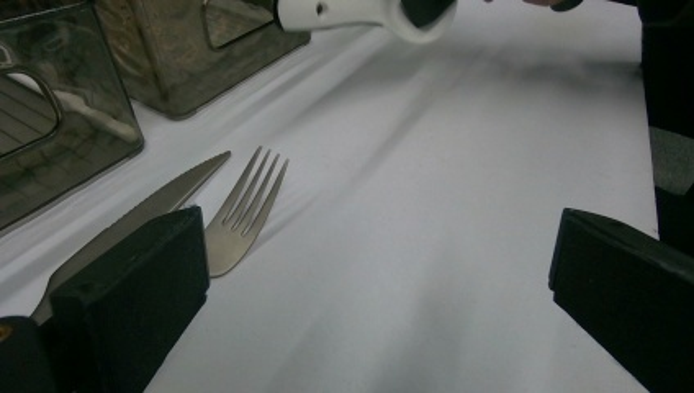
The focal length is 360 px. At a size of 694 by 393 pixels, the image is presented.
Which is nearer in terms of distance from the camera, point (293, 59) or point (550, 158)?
point (550, 158)

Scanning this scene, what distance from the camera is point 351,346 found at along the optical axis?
136 mm

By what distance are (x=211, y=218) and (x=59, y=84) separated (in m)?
0.083

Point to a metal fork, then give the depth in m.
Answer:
(247, 218), 0.173 m

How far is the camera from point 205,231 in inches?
6.53

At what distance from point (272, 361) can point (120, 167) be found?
13.4cm

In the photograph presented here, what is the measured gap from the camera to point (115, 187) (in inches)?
7.04

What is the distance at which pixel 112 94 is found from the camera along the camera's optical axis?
6.65 inches

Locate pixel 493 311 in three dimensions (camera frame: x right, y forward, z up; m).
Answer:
(0.063, 0.151, -0.049)

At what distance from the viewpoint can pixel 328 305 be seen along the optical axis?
0.480ft

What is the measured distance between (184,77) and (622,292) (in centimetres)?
22.1

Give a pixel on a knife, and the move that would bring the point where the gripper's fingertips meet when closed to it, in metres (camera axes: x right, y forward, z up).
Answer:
[149,207], offset (-0.104, 0.056, 0.002)

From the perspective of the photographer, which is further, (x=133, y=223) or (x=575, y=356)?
(x=133, y=223)

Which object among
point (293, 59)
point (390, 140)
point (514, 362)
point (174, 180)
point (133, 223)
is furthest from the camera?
point (293, 59)

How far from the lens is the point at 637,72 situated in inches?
12.64

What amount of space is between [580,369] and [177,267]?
5.95 inches

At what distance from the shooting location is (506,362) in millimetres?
137

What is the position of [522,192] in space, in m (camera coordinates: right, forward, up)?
(0.101, 0.203, 0.002)

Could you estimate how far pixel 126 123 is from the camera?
183 millimetres
